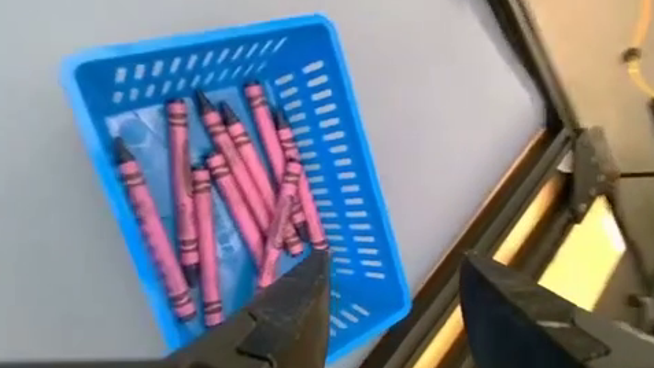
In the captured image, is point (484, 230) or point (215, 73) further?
point (484, 230)

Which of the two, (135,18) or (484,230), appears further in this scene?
(484,230)

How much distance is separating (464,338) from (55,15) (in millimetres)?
306

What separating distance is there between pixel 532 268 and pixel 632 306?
2.200 m

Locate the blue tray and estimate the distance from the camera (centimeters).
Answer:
[248,190], 23.5 centimeters

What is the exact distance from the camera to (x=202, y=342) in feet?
0.207

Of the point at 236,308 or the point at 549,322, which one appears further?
the point at 236,308

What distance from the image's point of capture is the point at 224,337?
0.064 m

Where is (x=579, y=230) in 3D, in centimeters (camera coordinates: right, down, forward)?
(23.2, 4.2, 39.5)

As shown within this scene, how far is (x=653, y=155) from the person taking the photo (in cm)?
218.9

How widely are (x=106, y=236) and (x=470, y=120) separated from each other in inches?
9.91

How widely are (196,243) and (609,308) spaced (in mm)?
2258

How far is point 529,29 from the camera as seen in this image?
1.145ft

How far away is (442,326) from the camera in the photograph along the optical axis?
0.299 metres

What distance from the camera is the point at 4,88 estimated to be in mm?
195

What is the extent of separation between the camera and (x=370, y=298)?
240 mm

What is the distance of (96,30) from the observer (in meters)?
0.213

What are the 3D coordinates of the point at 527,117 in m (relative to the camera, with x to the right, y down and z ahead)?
(0.166, -0.055, 0.362)
